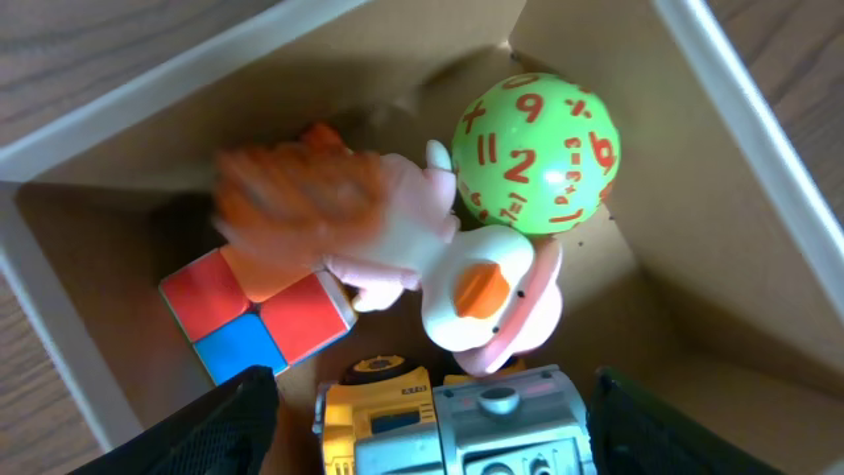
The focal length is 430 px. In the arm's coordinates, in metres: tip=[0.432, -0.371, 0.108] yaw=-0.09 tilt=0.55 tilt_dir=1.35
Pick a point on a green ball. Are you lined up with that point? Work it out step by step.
Green ball: pixel (534, 144)
Where the gripper would land: (405, 330)
Offset right in the image ≈ 0.040 m
Offset up in the image ≈ 0.070 m
Image right, in the arm's axes = (cos(yaw), sin(yaw)) = (cos(-0.09), sin(-0.09)) = (0.996, -0.090)
Image up, in the arm's axes = (-sin(yaw), cos(yaw)) = (0.090, 0.996)
Move = offset right × image right + offset up × image up = 0.040 × (0.996, -0.090) + 0.070 × (0.090, 0.996) = (0.046, 0.066) m
Goal = tip + move = (0.432, -0.371) + (0.046, 0.066) = (0.478, -0.305) m
Length of the move = √(0.046² + 0.066²) = 0.080 m
Lined up (within 0.02 m)? 0.080 ≥ 0.02, so no
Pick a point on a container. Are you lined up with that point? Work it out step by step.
Container: pixel (702, 279)
Where the gripper would land: (405, 330)
Offset right in the image ≈ 0.115 m
Offset up in the image ≈ 0.025 m
Image right, in the arm's axes = (cos(yaw), sin(yaw)) = (cos(-0.09), sin(-0.09)) = (0.996, -0.090)
Image up, in the arm's axes = (-sin(yaw), cos(yaw)) = (0.090, 0.996)
Move = offset right × image right + offset up × image up = 0.115 × (0.996, -0.090) + 0.025 × (0.090, 0.996) = (0.117, 0.015) m
Goal = tip + move = (0.432, -0.371) + (0.117, 0.015) = (0.549, -0.356) m
Length of the move = √(0.117² + 0.015²) = 0.118 m
Lined up (within 0.02 m)? 0.118 ≥ 0.02, so no
